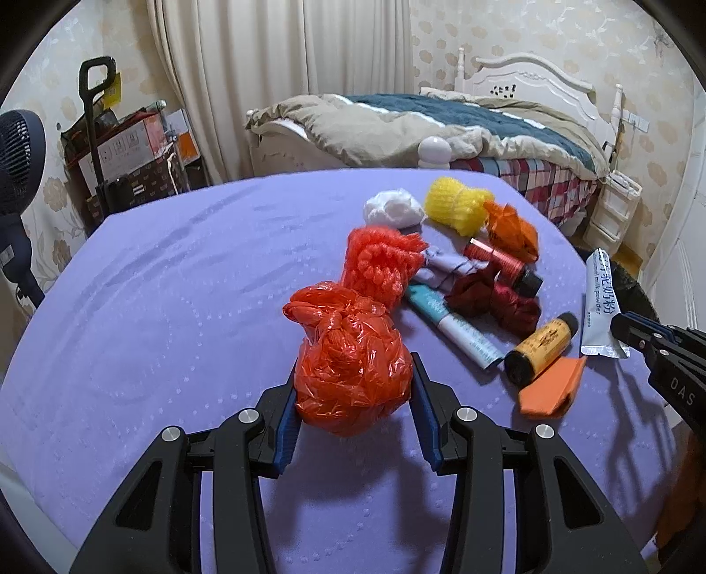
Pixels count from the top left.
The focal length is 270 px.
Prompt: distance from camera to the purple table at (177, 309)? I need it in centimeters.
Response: Approximately 19.4 cm.

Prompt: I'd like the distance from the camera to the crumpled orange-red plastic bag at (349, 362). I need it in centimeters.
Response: Approximately 8.9 cm.

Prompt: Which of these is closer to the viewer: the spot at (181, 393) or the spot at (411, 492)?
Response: The spot at (411, 492).

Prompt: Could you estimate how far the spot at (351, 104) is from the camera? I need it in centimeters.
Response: Approximately 87.2 cm.

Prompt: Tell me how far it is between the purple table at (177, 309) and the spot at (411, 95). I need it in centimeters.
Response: Approximately 207.3 cm.

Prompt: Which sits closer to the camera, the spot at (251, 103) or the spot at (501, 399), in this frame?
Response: The spot at (501, 399).

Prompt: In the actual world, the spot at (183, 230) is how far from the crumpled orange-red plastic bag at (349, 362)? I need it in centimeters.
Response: Approximately 31.8 cm.

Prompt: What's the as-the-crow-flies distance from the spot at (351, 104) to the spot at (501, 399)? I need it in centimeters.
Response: Approximately 110.5 cm.

